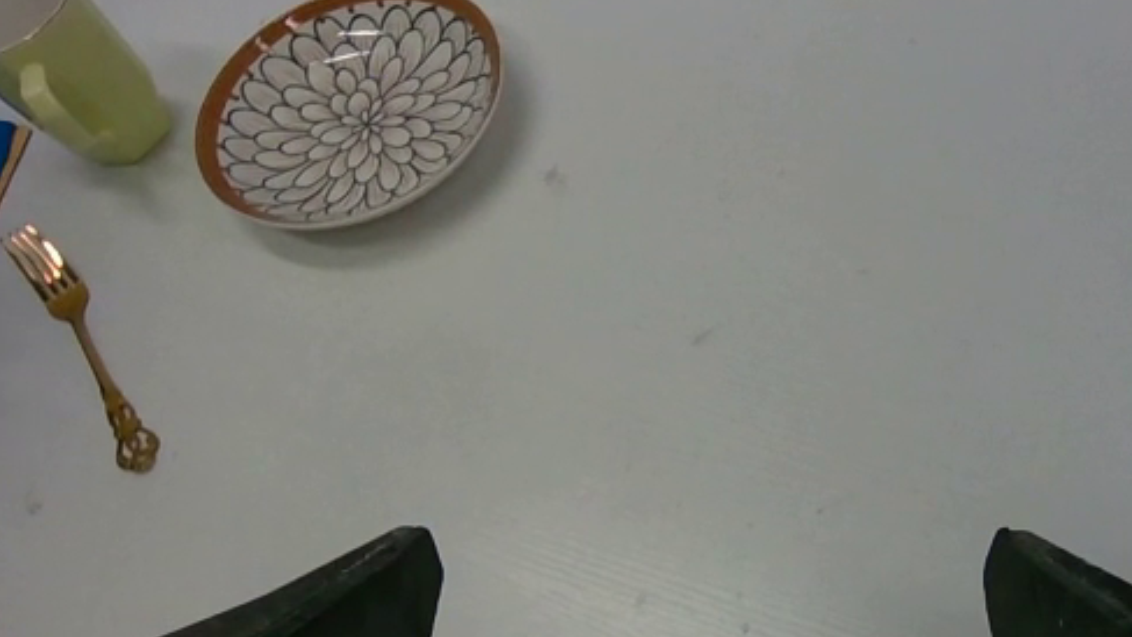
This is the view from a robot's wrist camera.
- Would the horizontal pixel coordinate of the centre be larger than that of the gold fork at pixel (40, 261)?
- Yes.
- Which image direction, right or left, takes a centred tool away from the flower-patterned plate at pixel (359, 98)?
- Right.
